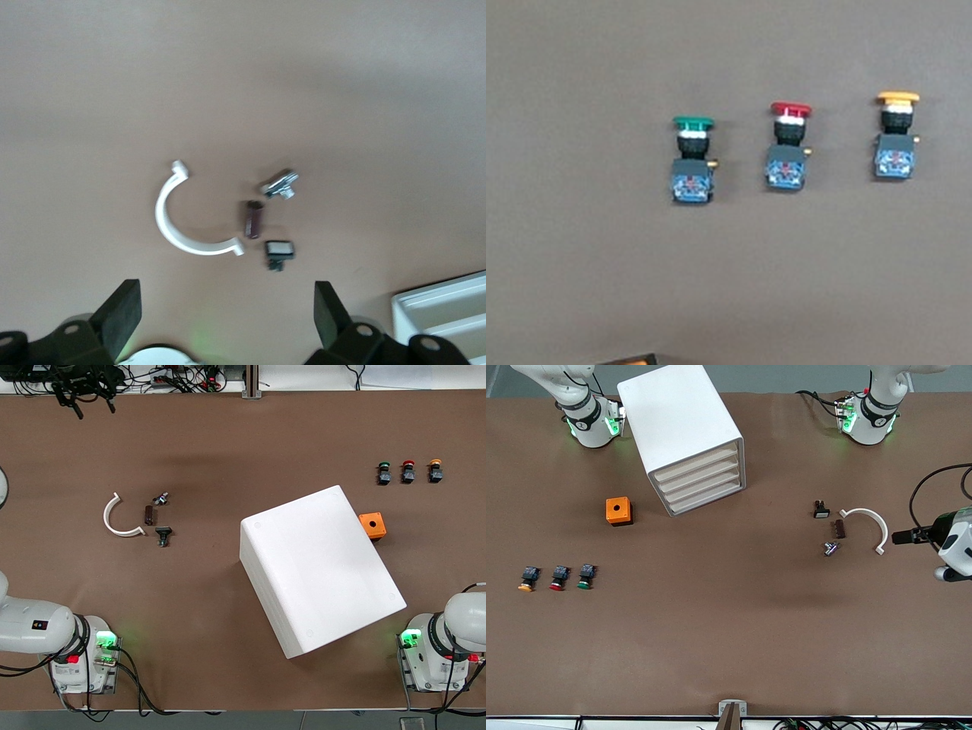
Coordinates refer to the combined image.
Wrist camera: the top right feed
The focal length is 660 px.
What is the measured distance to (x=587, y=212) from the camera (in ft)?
2.198

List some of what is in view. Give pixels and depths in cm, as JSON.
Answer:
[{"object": "green button", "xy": [692, 154], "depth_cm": 63.3}]

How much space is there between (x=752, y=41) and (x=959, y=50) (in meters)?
0.193

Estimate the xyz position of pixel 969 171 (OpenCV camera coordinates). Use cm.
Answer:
(22.9, -1.2, 61.0)

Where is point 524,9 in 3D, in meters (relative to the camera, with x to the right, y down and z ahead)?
(-0.185, -0.157, 0.678)

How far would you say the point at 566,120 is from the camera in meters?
0.673

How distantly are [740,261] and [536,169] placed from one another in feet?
0.703

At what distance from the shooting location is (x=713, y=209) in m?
0.650

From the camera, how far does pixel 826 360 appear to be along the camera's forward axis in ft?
2.074

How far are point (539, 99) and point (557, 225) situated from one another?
0.393 ft

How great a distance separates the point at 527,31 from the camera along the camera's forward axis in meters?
0.678

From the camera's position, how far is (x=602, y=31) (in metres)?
0.666

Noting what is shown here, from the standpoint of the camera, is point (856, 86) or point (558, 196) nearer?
point (856, 86)

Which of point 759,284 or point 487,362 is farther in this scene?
point 487,362

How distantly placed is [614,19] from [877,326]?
0.382 meters

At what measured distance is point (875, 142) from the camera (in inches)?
24.61

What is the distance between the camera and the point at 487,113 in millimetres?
685
